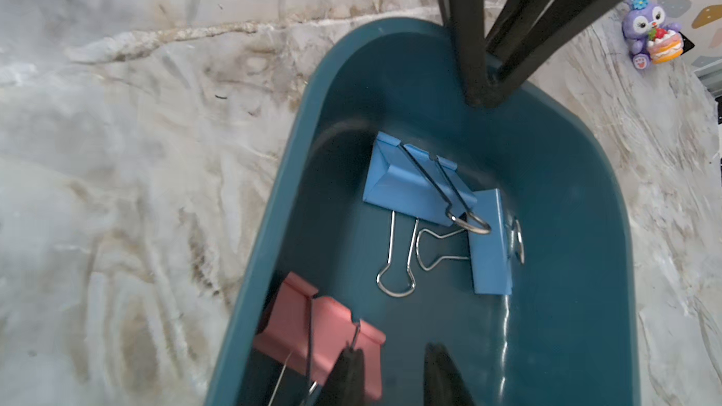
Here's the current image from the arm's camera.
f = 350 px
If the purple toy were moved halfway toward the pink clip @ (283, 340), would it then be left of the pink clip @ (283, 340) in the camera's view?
no
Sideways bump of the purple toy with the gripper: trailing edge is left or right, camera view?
left
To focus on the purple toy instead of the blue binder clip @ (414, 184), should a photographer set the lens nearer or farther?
farther
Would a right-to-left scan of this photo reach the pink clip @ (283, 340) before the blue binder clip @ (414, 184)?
no
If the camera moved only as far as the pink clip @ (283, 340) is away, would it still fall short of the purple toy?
yes
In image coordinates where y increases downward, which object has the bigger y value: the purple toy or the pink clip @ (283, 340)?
the pink clip
